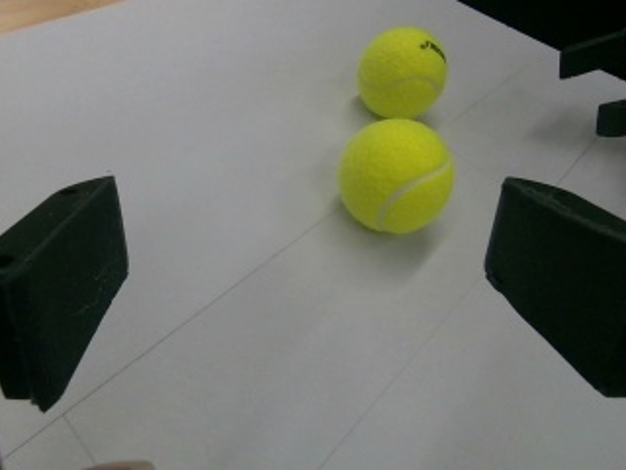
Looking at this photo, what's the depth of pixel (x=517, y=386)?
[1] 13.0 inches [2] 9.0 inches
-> [2] 9.0 inches
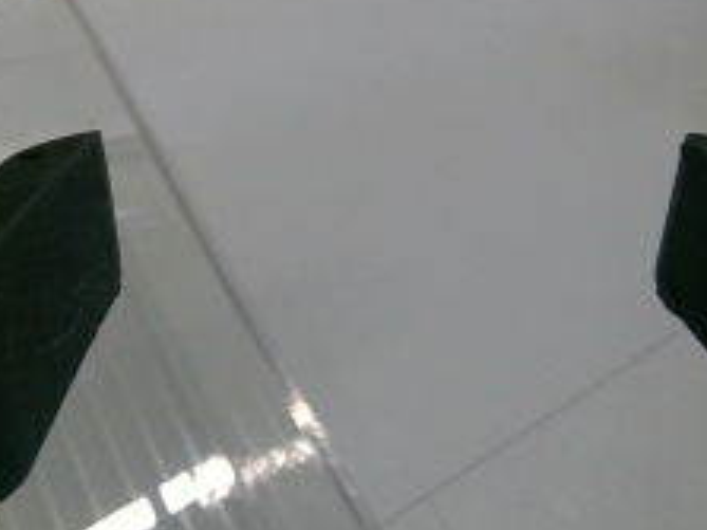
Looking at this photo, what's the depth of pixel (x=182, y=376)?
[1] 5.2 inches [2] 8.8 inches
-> [2] 8.8 inches
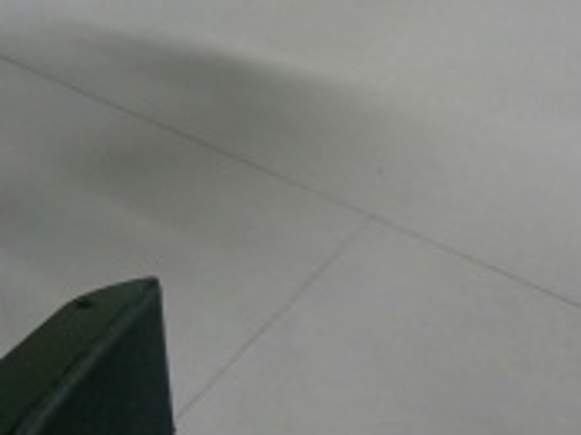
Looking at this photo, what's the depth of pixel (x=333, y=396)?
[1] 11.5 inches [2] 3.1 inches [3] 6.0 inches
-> [3] 6.0 inches
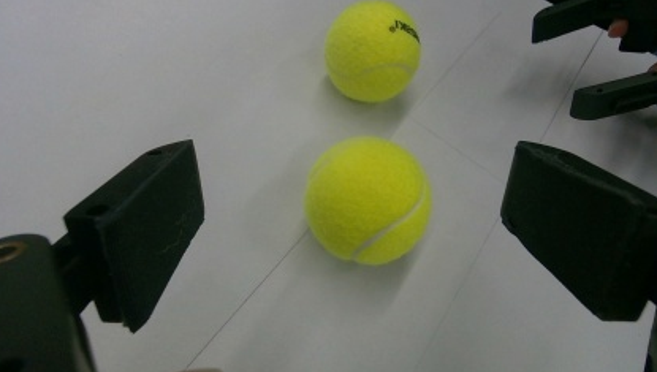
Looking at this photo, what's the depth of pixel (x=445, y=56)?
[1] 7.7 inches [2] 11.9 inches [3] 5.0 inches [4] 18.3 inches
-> [2] 11.9 inches
